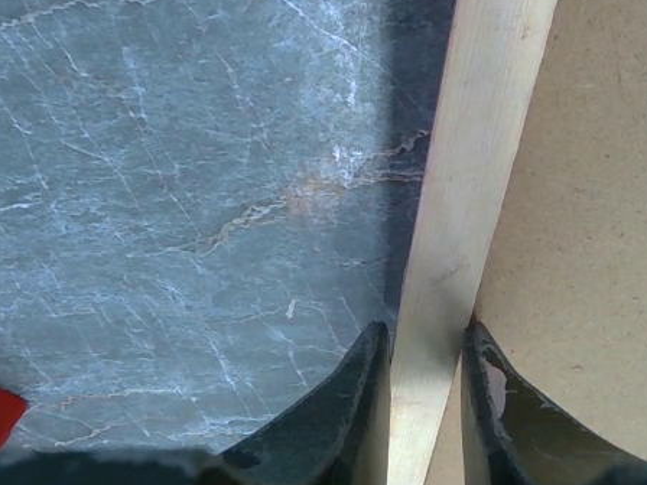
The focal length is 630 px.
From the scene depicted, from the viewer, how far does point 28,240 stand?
6.65 inches

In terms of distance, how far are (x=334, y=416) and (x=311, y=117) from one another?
6.6 centimetres

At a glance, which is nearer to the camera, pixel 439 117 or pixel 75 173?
pixel 439 117

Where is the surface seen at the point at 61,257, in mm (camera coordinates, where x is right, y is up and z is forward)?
(-65, -4, 170)

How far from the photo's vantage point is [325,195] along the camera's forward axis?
0.143 metres

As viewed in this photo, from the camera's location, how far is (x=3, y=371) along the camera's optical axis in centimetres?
20.3

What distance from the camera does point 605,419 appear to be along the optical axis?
6.31 inches

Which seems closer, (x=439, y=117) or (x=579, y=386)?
(x=439, y=117)

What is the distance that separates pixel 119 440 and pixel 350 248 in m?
0.116

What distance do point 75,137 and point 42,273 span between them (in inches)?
1.78

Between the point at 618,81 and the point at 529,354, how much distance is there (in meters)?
0.073

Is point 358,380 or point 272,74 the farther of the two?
point 272,74

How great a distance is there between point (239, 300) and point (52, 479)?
0.432 feet

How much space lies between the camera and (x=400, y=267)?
0.151m

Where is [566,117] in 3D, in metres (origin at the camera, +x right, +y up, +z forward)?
(0.046, 0.024, 0.114)

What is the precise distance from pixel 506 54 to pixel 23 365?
6.59 inches

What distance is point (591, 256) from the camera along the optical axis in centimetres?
13.1

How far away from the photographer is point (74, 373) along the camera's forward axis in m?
0.198

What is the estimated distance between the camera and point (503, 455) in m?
0.070

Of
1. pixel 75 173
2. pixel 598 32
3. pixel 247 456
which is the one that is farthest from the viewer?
pixel 75 173

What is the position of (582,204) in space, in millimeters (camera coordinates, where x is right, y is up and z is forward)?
(54, 8, 124)

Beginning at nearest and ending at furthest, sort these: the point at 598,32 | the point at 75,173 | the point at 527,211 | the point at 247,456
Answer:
the point at 247,456, the point at 598,32, the point at 527,211, the point at 75,173

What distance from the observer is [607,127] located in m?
0.113
